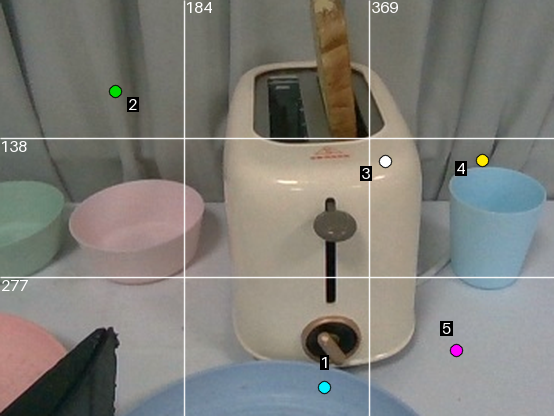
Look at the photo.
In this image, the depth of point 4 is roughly 59cm.
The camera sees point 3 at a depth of 37cm.
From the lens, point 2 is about 56cm away.
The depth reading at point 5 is 45cm.
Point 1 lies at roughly 40cm from the camera.
